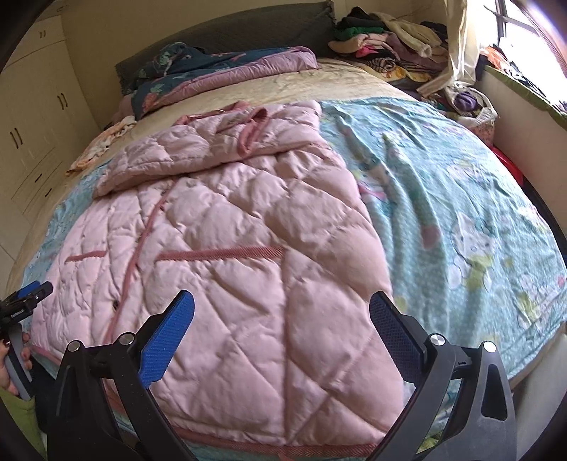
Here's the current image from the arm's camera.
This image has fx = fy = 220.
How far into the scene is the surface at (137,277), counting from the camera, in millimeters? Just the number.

203

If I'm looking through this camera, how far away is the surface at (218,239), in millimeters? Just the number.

210

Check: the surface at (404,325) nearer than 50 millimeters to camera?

no

